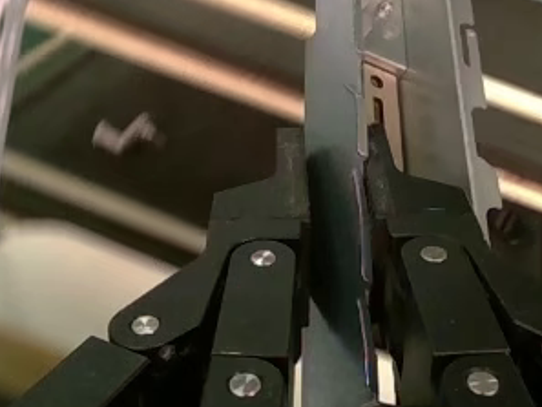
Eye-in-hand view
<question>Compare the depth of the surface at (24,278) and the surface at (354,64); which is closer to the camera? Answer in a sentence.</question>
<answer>The surface at (354,64) is nearer.</answer>
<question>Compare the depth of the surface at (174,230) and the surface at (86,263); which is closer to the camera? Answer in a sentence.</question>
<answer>The surface at (86,263) is nearer.</answer>
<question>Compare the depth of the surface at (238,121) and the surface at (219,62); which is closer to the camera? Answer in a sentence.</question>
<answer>The surface at (219,62) is nearer.</answer>
